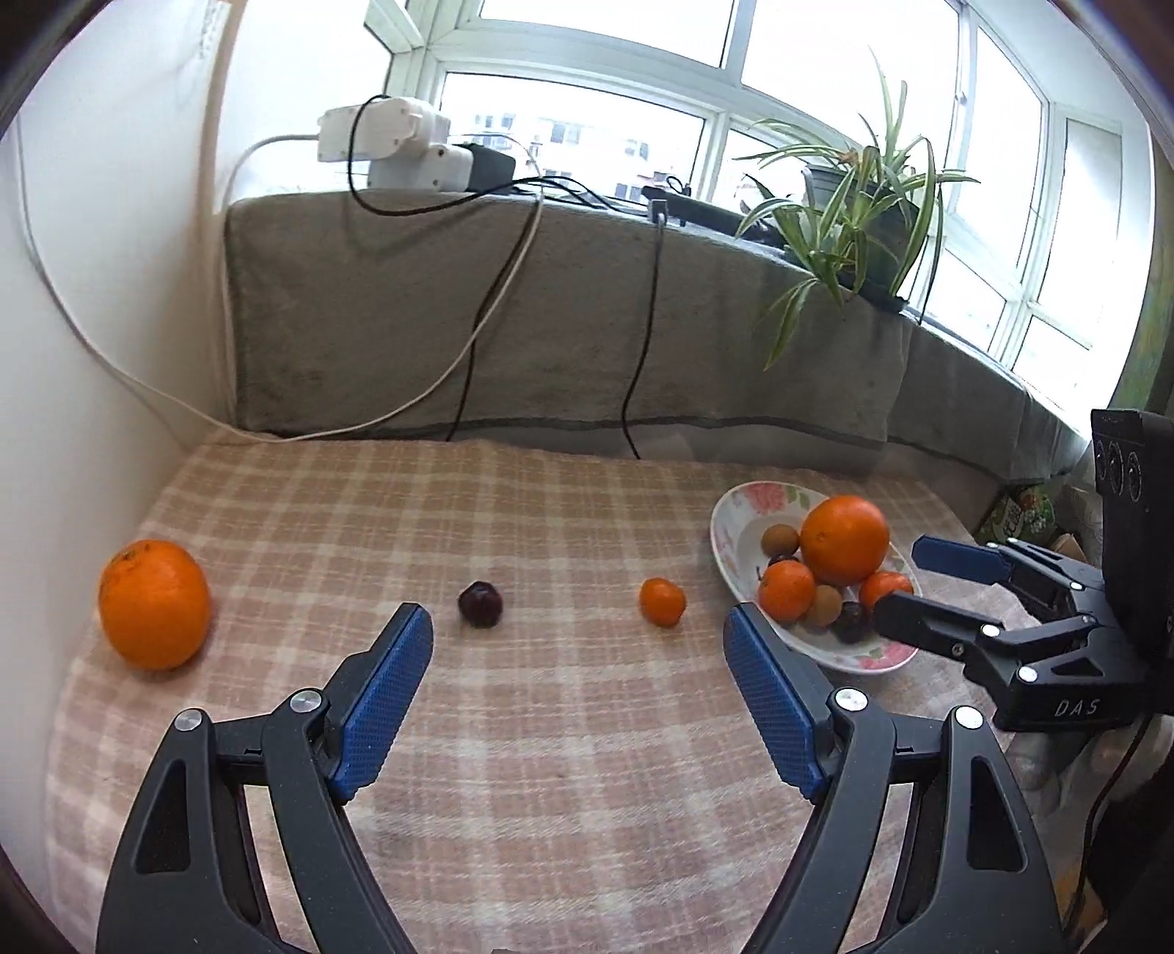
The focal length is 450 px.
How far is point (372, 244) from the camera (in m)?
0.267
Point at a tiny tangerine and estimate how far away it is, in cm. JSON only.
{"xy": [662, 601], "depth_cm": 24.5}
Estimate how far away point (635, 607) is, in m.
0.259
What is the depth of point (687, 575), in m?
0.286
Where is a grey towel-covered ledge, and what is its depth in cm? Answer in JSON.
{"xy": [352, 306], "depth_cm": 29.4}
